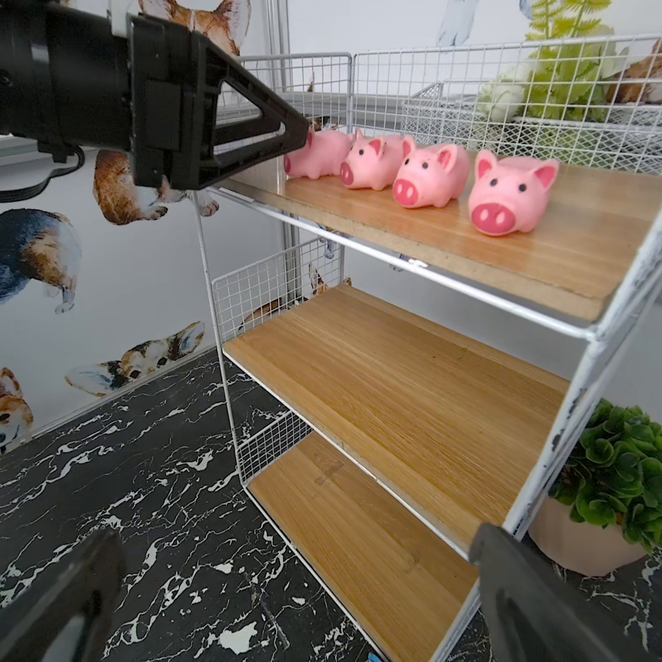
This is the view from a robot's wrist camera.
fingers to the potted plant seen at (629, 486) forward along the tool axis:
0.18 m
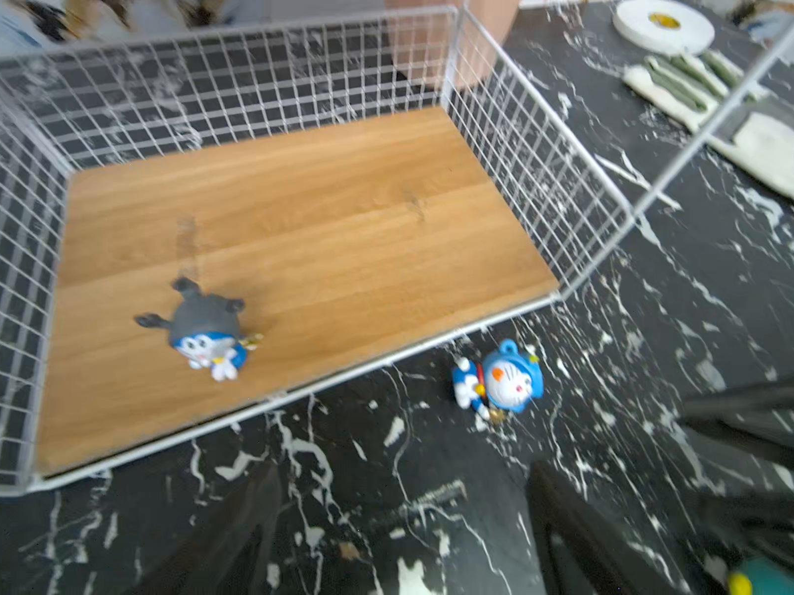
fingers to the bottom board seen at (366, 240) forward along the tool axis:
0.15 m
